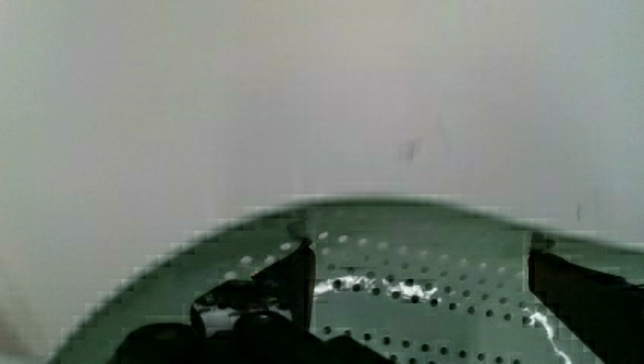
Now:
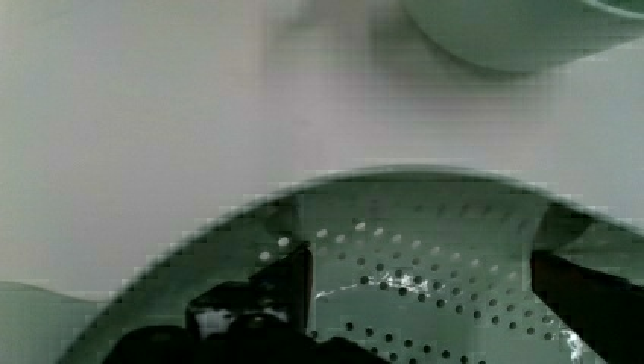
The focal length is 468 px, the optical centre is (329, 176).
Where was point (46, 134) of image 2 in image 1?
out of view
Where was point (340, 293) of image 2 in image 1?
moved
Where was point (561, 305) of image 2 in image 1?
on the gripper
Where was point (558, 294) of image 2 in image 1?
on the gripper
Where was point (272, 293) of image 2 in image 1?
on the gripper
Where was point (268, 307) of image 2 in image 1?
on the gripper
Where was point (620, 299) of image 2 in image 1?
on the gripper
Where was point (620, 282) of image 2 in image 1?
on the gripper
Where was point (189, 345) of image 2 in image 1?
on the gripper
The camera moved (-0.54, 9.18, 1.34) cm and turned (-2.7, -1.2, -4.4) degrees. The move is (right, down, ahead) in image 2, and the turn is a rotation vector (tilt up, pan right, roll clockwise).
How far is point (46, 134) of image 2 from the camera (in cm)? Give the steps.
In image 1: out of view, so can't triangulate
Estimated depth: about 18.7 cm
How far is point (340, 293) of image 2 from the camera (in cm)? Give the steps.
In image 1: it moved, so can't triangulate
Estimated depth: about 18.5 cm
